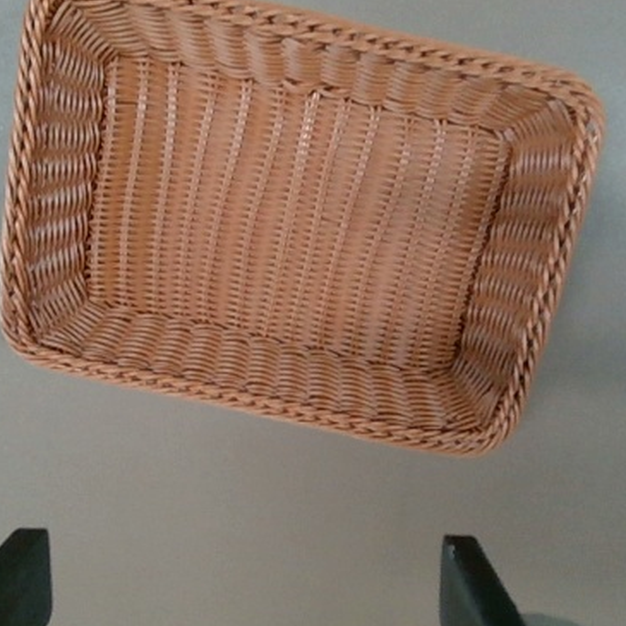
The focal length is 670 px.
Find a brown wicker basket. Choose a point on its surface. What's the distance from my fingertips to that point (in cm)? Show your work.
Where the fingertips would meet: pixel (246, 570), depth ≈ 16.4 cm
Brown wicker basket: pixel (285, 213), depth ≈ 45.9 cm
Ahead = object depth - fingertip depth = 45.9 - 16.4 = 29.5 cm
Right of the fingertips ≈ 0.8 cm
Down from the fingertips ≈ -13.5 cm
Straight-line distance = √(ahead² + right² + down²) = √(29.5² + 0.8² + (-13.5)²) = 32.5 cm
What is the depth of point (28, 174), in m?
0.405
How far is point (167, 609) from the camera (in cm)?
55.1
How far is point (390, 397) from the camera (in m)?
0.461
